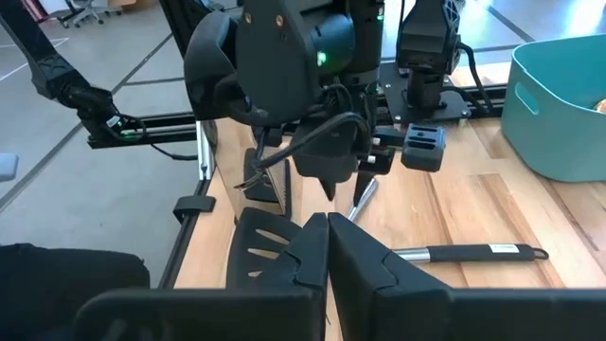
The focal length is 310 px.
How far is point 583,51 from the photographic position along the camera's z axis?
1.436 feet

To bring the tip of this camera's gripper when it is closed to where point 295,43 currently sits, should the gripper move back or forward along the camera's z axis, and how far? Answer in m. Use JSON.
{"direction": "forward", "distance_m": 0.062}

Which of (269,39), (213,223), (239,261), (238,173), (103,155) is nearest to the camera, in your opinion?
(269,39)

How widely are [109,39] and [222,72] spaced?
460.6 centimetres

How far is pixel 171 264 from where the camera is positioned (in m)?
0.391

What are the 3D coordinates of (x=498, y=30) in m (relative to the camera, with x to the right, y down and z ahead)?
(1.703, -1.210, 2.614)

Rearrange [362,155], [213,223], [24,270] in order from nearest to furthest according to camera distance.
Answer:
1. [362,155]
2. [213,223]
3. [24,270]

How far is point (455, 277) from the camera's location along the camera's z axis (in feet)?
1.084

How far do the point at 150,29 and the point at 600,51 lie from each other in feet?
14.822

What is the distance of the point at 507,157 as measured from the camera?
44.4cm

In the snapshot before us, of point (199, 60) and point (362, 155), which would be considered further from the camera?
point (199, 60)

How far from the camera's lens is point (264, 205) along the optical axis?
39.6 centimetres

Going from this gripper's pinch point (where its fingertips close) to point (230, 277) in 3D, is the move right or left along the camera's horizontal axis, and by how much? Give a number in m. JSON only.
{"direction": "left", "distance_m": 0.082}

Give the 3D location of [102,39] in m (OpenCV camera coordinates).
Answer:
(-2.547, -1.705, 3.922)

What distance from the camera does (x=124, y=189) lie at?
1760 millimetres

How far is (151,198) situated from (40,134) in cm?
145.9

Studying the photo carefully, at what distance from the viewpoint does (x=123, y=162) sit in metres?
1.952

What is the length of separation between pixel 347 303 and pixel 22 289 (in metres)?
0.766

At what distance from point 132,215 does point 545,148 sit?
5.657 ft

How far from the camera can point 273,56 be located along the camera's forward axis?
0.604 ft

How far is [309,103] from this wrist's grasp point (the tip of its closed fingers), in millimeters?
101

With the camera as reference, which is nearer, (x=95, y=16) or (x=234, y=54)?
(x=234, y=54)

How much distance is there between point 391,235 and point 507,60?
2.513m

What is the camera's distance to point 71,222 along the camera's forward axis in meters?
1.627

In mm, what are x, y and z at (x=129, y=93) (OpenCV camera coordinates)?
(-1496, -684, 2669)

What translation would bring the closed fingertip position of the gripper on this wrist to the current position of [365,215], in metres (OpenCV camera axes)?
(0.076, 0.039, 0.297)

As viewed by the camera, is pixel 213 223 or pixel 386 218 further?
pixel 213 223
